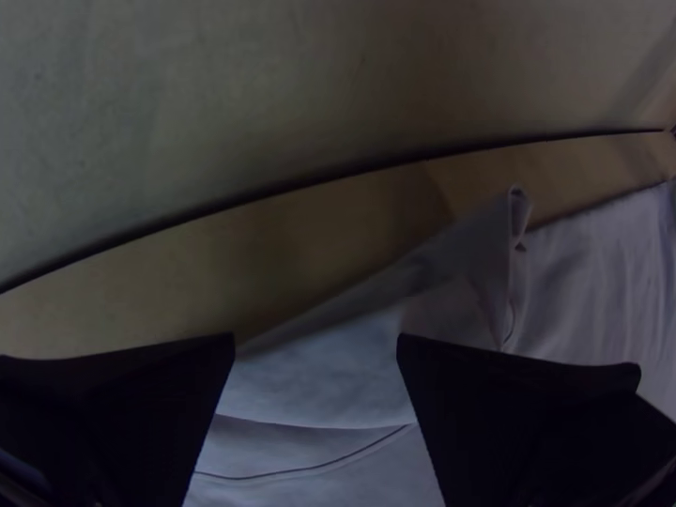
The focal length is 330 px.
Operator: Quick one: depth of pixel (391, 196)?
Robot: 7.4 in
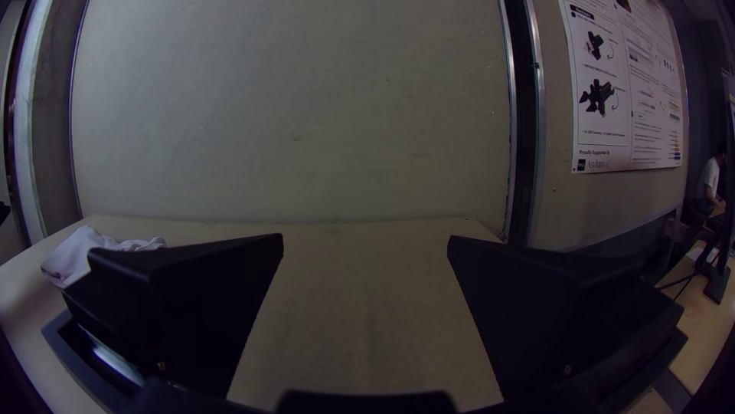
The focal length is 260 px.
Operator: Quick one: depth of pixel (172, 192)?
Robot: 22.0 in
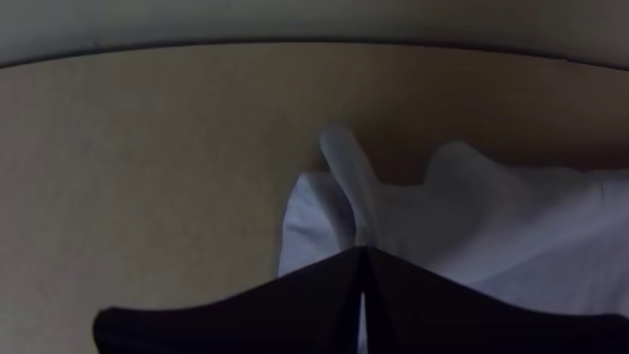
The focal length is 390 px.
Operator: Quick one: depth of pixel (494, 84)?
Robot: 12.2 in
